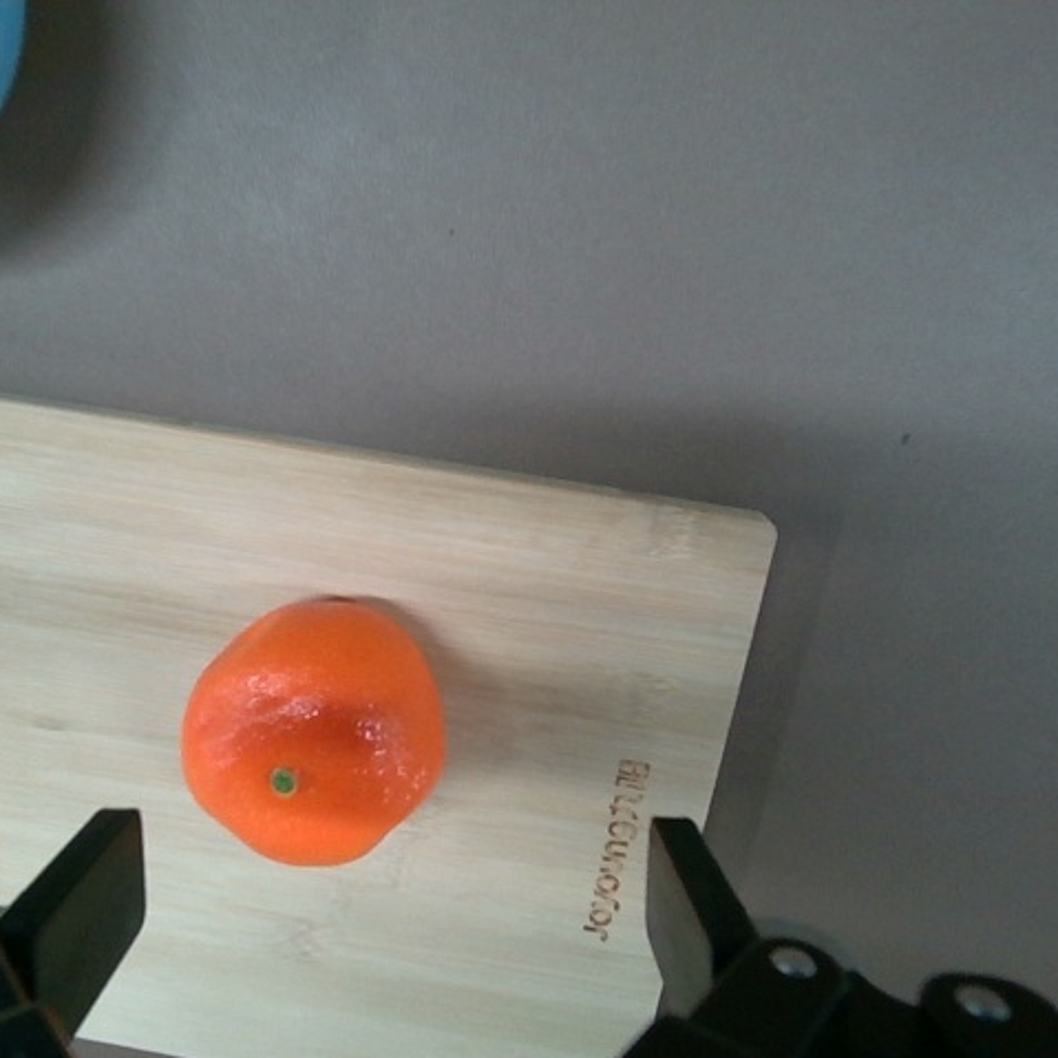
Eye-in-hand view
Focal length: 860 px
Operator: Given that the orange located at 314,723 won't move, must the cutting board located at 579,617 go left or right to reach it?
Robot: left
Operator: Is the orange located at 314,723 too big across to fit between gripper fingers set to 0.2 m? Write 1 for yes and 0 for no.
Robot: 0
